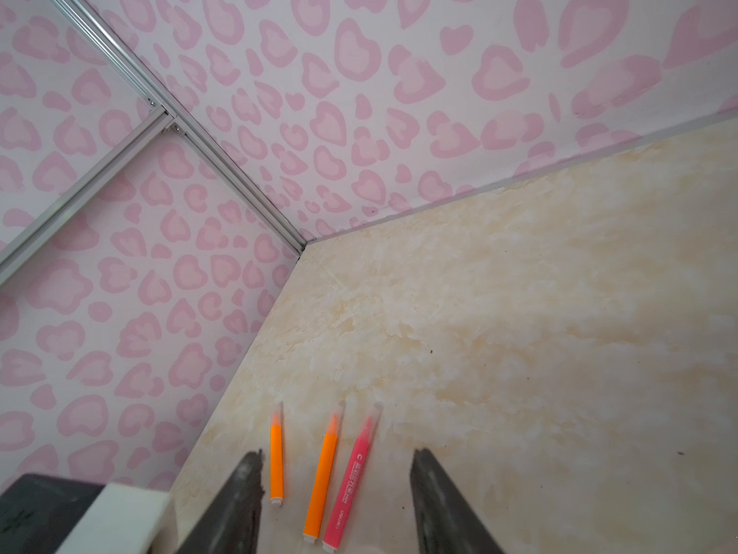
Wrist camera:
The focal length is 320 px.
Would the gripper have to move left or right to meet the red pen at <363, 440>?
Answer: right
Give me the depth of the orange pen at <325, 460>. No need to be exact.
Answer: 0.36 m
How much more forward travel do the fingers need to be level with the red pen at <363, 440>? No need to be exact.
Answer: 0.18 m
